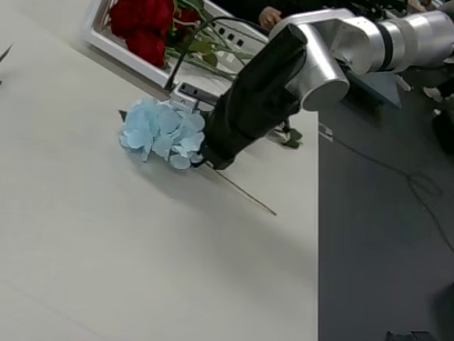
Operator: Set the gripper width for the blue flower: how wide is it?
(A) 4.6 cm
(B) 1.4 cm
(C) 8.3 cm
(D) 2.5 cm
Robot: C
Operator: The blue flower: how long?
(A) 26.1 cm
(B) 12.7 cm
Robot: B
